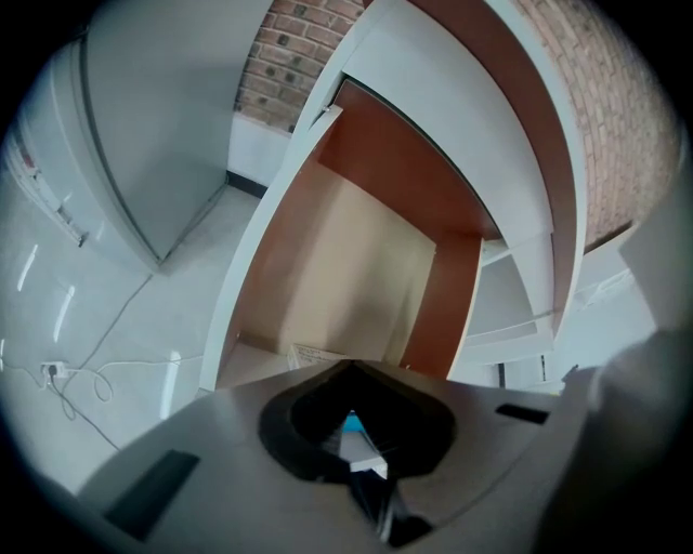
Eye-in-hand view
Who's closer to the camera, the spot at (198, 246) or the spot at (216, 194)? -> The spot at (198, 246) is in front.
From the spot at (252, 167), how far is the spot at (232, 168)? No need to be exact. -> My estimate is 117 mm.
Tell me if the spot at (232, 246) is beyond 300 mm from the camera. -> yep
need distance the spot at (219, 256) to the spot at (216, 194)
No need to be exact. -> About 332 mm apart.
Between the spot at (198, 246) and the spot at (232, 246), how far is it? No need to be exact. -> I get 137 mm.
